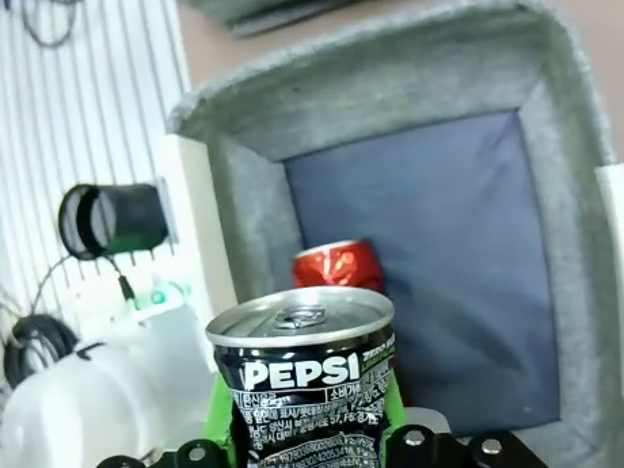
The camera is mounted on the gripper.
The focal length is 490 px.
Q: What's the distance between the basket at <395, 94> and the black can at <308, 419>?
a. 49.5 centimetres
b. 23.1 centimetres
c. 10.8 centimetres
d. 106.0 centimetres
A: b
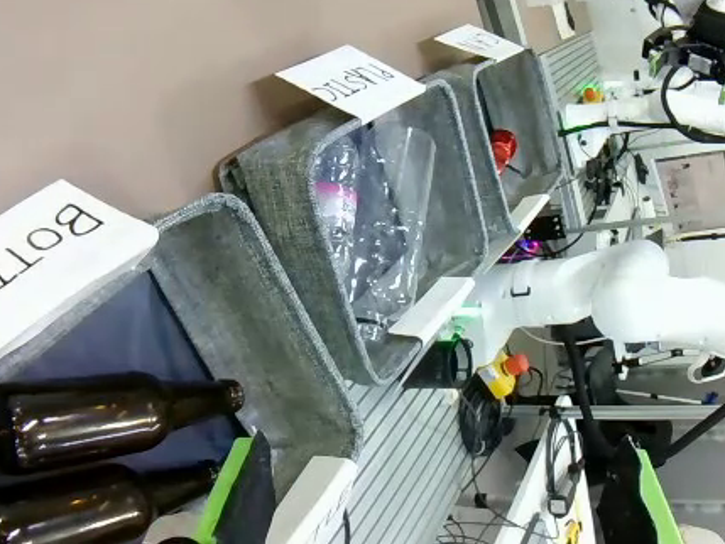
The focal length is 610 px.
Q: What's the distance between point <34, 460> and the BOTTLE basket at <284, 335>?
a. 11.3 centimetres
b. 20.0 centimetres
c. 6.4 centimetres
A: b
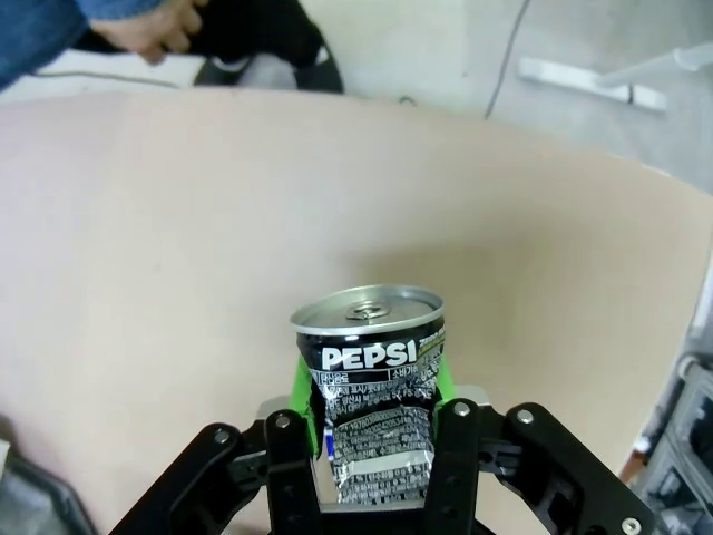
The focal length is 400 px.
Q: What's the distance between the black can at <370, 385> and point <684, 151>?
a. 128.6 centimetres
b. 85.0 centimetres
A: a
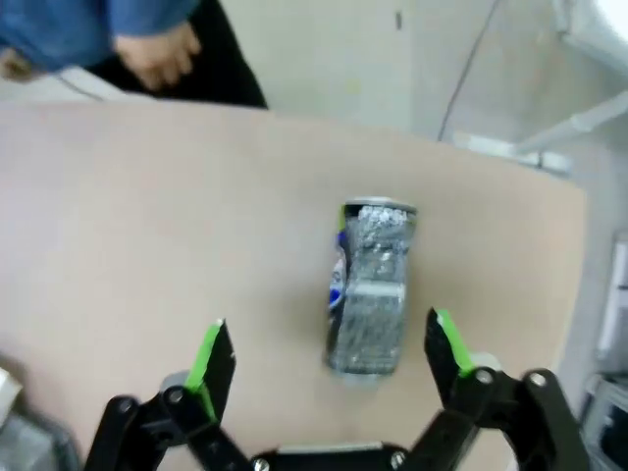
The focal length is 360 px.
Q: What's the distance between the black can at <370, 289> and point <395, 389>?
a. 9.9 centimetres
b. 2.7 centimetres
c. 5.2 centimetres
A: a
